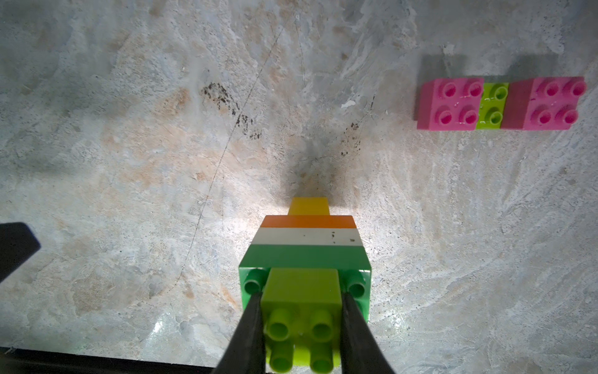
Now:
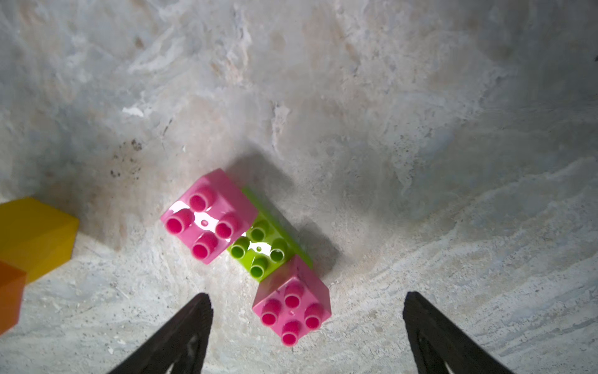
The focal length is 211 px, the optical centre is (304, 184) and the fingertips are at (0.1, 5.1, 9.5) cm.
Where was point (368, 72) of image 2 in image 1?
out of view
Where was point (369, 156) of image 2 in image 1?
[523, 46]
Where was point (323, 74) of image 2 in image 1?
[472, 6]
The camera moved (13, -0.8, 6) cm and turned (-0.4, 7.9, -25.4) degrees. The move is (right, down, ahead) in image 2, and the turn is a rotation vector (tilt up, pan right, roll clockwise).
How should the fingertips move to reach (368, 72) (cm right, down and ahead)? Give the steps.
In image 1: out of view, so can't triangulate
Depth by eye ≈ 11.0 cm
Right of the camera ≈ 3.3 cm
Down from the camera ≈ -5.4 cm
From the fingertips = (right, down, depth) − fingertips = (3.3, -5.4, 11.0) − (0.1, 5.1, 9.5) = (3.2, -10.5, 1.5) cm
If I closed now, would that point be between the fingertips? no
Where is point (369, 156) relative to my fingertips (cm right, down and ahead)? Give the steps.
In image 1: (523, 46)
Lens distortion: small
With the camera's turn undone = (523, 46) rotated by (0.4, -7.9, 25.4) degrees = (502, 150)
Disparity in x = 502 − 369 = 133 px
Pixels from centre = 502 − 304 = 198 px
Depth = (focal length × move right − pixels from centre × move ahead) / disparity = (211 × 13 − 198 × 6) / 133 = (2743 − 1188) / 133 = 1555 / 133 = 11.7 cm
Right of the camera ≈ 3.6 cm
Down from the camera ≈ -1.4 cm
From the fingertips = (right, down, depth) − fingertips = (3.6, -1.4, 11.7) − (0.1, 5.1, 9.5) = (3.5, -6.5, 2.2) cm
If I closed now, would that point be between the fingertips? no
